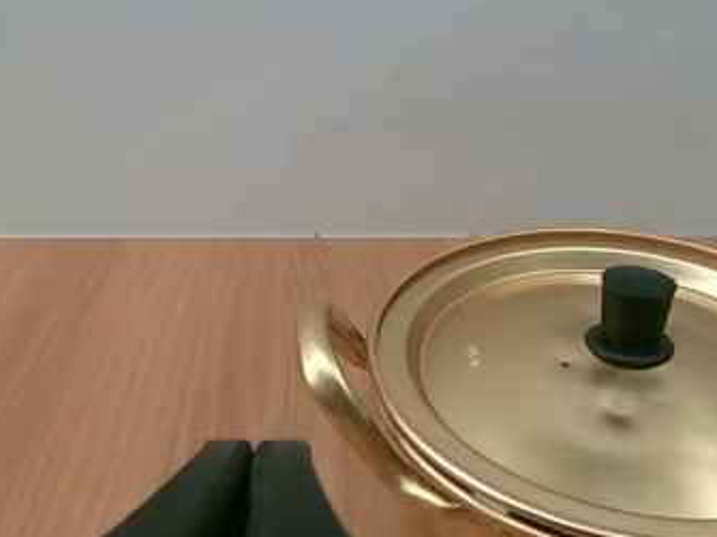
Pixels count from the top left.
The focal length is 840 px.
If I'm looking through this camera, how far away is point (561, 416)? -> 0.25 metres
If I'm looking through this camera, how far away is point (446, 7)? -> 0.44 metres
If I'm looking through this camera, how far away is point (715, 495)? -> 0.22 metres
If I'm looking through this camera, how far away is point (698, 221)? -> 0.51 metres
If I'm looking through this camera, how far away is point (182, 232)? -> 0.51 metres
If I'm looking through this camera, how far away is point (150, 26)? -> 0.45 metres
